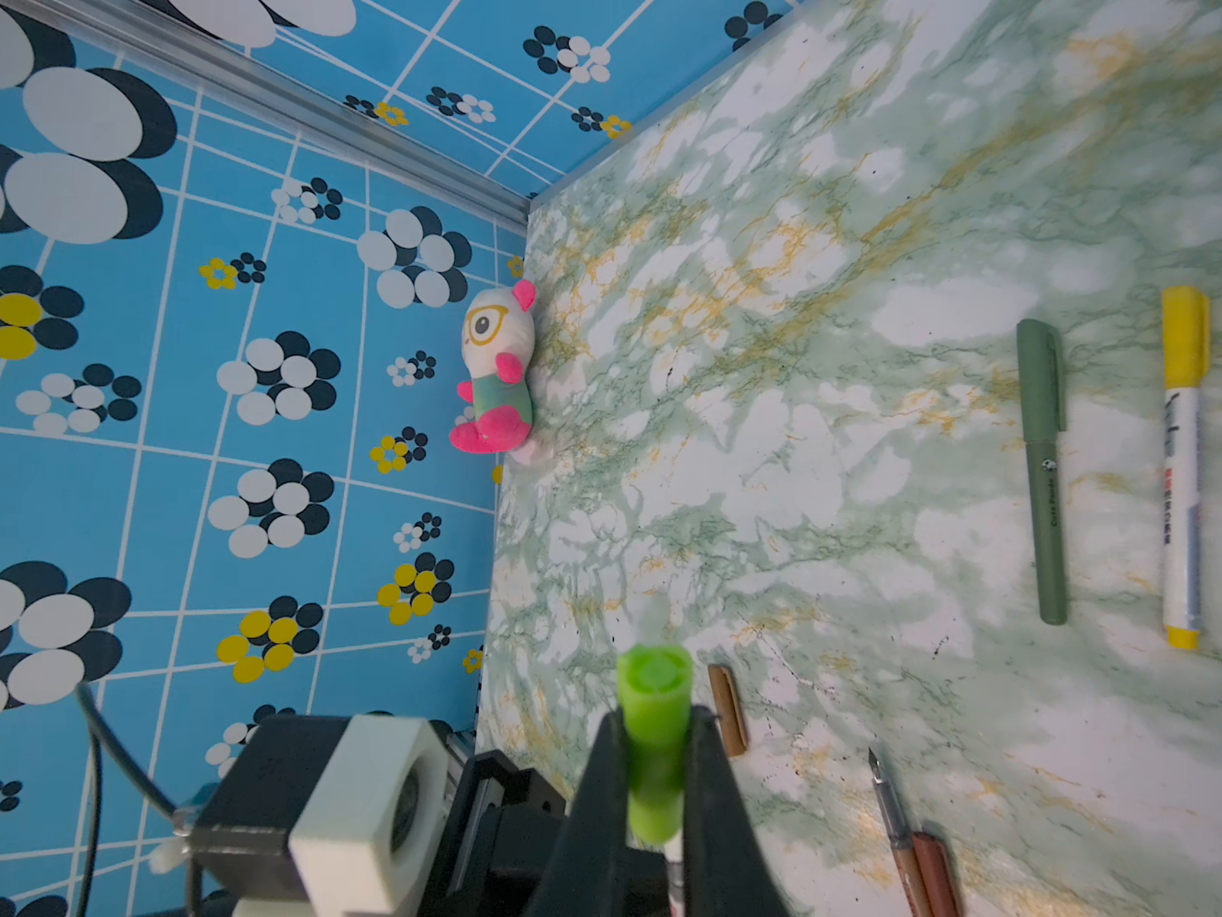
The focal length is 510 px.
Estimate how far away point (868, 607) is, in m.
0.31
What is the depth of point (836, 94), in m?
0.37
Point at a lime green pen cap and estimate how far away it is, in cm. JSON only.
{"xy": [653, 670], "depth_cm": 8.4}
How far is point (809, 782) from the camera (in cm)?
32.2
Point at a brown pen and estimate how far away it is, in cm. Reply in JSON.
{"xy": [897, 829], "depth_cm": 27.3}
